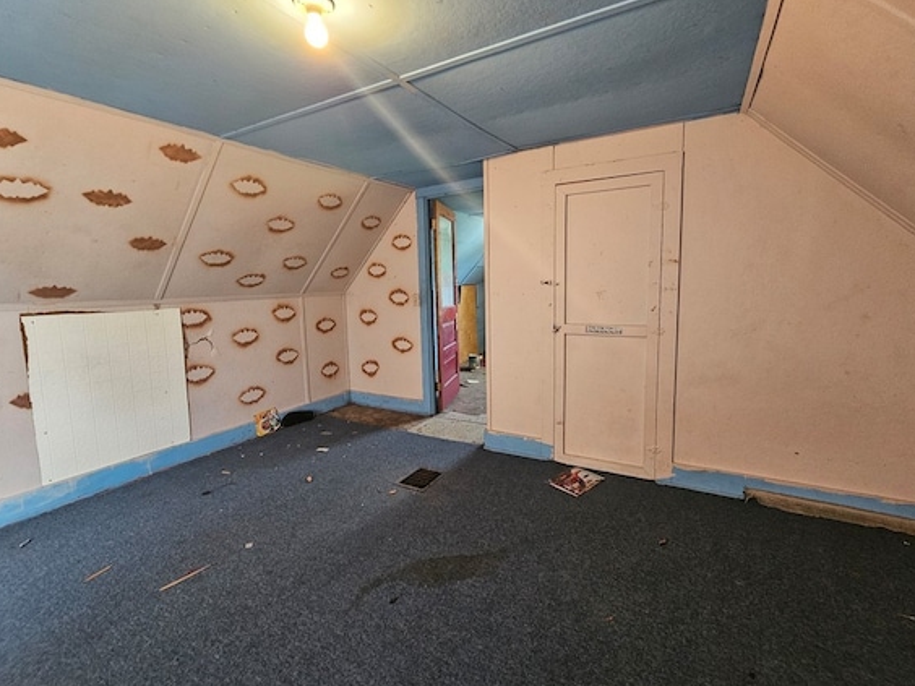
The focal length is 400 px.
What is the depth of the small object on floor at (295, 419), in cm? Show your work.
Edge pixels: (279, 422), (315, 413)
Physical span ≈ 33.6 cm
Span in pixels = sqrt((315 - 279)^2 + (422 - 413)^2) = 37 px
Distance = focal length * physical span / span in pixels = 400 * 33.6 / 37 = 363.2 cm
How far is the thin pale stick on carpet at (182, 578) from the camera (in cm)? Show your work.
Edge pixels: (159, 591), (210, 565)
Physical span ≈ 25.1 cm
Span in pixels = sqrt((210 - 159)^2 + (591 - 565)^2) = 57 px
Distance = focal length * physical span / span in pixels = 400 * 25.1 / 57 = 176.1 cm
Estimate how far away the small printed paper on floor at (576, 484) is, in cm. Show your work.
Edge pixels: (549, 484), (604, 478)
Physical span ≈ 34.7 cm
Span in pixels = sqrt((604 - 549)^2 + (484 - 478)^2) = 55 px
Distance = focal length * physical span / span in pixels = 400 * 34.7 / 55 = 252.4 cm
